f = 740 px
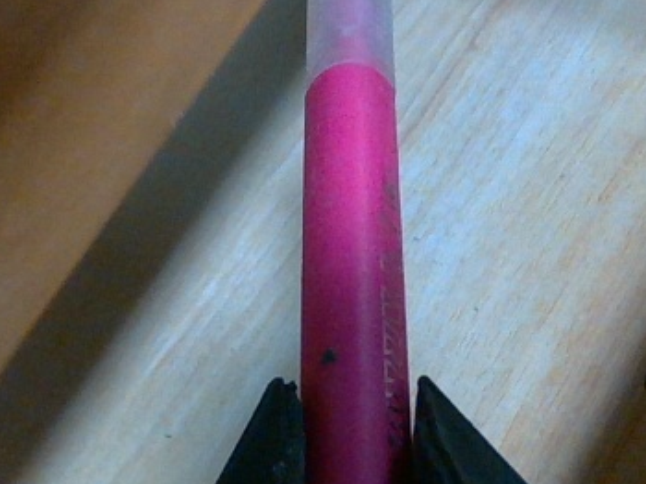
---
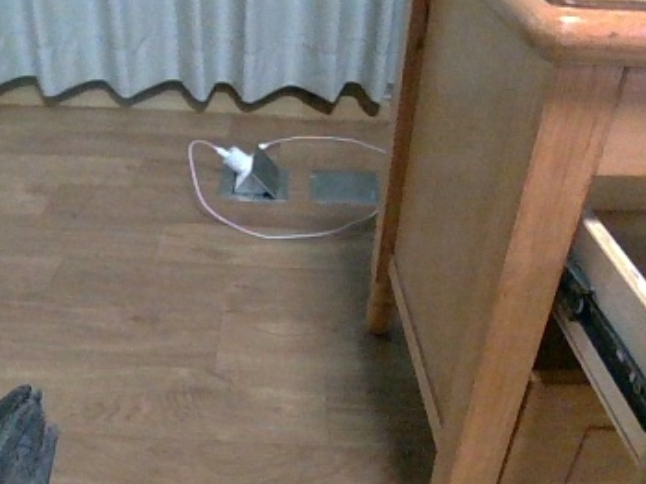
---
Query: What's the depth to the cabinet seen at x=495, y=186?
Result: 465 mm
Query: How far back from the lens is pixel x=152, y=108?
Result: 1552 mm
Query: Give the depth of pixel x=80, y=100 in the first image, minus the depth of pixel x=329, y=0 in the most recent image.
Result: -1287 mm
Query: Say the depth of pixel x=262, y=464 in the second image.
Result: 771 mm
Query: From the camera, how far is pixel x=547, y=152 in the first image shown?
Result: 268 mm
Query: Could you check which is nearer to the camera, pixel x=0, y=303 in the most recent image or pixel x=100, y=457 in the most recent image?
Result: pixel x=100, y=457 in the most recent image
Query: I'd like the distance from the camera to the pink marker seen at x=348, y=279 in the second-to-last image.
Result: 101 mm
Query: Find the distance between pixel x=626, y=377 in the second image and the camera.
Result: 395 mm
